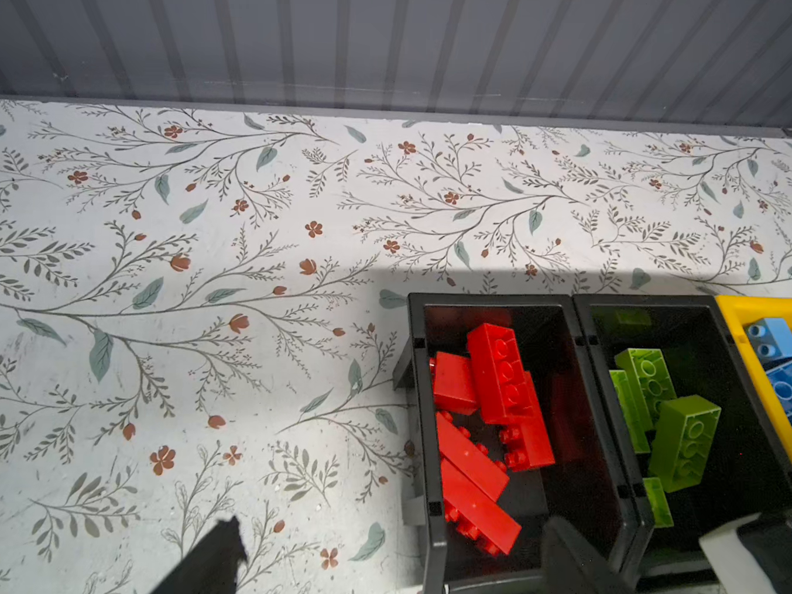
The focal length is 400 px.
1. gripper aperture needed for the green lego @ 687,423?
4.1 cm
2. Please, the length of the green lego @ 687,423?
7.0 cm
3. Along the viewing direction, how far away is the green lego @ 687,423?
28.3 cm
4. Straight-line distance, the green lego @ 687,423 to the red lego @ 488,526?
16.3 cm
